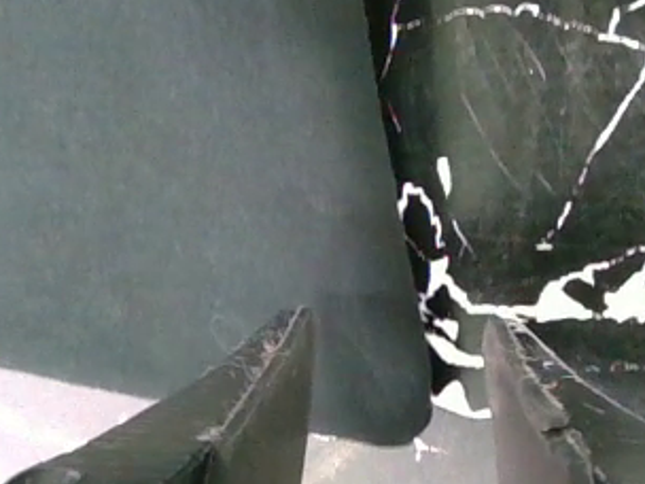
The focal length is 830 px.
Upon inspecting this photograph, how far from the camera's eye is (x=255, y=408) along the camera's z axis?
9.9 centimetres

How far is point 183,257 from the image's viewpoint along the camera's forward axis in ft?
0.62

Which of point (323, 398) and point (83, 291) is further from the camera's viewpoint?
point (83, 291)

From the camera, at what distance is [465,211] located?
0.15m

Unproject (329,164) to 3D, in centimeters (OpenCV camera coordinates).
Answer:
(0.2, -1.5, 15.7)

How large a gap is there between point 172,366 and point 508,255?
0.308 feet

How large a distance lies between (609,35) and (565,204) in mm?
29

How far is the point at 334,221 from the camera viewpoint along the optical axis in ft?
0.53

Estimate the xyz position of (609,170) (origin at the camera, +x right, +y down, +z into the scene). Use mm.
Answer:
(48, -12, 133)

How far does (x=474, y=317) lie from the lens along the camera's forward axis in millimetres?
156

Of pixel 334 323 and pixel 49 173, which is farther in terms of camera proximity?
pixel 49 173

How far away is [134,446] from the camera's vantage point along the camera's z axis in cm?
8.8

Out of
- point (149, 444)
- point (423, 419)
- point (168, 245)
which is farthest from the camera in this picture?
point (168, 245)

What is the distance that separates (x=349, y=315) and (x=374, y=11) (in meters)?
0.06

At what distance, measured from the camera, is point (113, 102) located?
0.603 feet

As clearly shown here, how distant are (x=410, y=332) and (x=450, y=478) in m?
0.03

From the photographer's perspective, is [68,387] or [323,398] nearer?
[323,398]

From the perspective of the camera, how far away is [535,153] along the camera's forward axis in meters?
0.14

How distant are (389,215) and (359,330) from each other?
0.084 ft

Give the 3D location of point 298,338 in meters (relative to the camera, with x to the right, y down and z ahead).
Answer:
(-0.004, 0.015, 0.132)

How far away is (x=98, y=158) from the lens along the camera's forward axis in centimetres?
19.2

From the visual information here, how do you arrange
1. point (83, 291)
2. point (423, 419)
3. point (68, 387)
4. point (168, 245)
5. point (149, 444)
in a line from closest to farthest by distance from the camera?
1. point (149, 444)
2. point (423, 419)
3. point (168, 245)
4. point (83, 291)
5. point (68, 387)
